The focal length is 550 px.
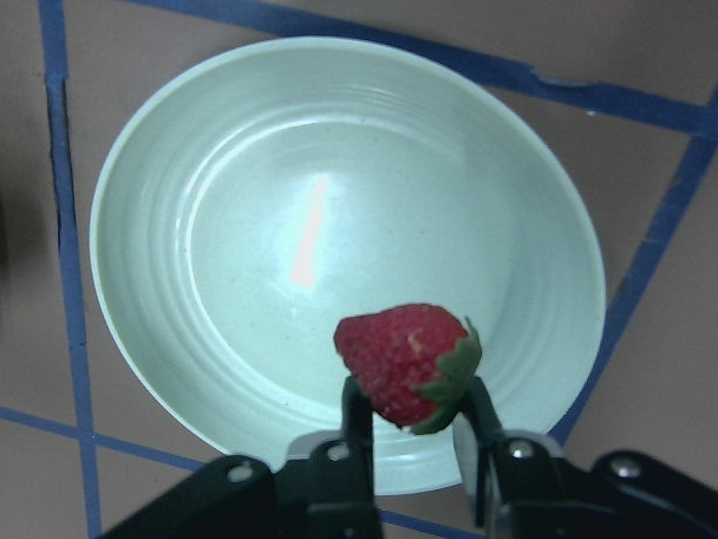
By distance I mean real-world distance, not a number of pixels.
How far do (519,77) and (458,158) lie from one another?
3.3 cm

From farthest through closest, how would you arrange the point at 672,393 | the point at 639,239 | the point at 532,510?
the point at 672,393
the point at 639,239
the point at 532,510

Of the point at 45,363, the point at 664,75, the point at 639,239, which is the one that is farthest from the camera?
the point at 45,363

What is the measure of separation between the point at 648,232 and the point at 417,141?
0.306ft

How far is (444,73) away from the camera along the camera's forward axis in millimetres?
169

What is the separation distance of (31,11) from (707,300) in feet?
0.910

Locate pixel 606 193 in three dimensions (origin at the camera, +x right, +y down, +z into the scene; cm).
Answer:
(9.0, -2.8, 19.9)

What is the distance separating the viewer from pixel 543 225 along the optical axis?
0.195 metres

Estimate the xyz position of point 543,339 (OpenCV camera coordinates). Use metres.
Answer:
(0.073, 0.028, 0.216)

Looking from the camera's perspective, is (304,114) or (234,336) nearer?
(304,114)

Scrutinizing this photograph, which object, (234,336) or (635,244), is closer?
(635,244)

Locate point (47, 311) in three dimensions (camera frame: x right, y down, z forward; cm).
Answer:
(-15.1, 2.0, 27.3)

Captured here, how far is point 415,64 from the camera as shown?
0.170m

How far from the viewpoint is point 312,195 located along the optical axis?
213mm

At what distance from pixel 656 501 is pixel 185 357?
20.6 cm

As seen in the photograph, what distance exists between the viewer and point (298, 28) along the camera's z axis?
7.51 inches

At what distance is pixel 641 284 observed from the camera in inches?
8.38

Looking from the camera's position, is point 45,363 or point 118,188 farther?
point 45,363

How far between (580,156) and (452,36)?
0.061m

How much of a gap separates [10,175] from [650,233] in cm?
26.1

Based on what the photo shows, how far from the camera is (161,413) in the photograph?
0.292 metres

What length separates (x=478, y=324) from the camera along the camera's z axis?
0.226 metres

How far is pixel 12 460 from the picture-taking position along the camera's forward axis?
33.5 centimetres
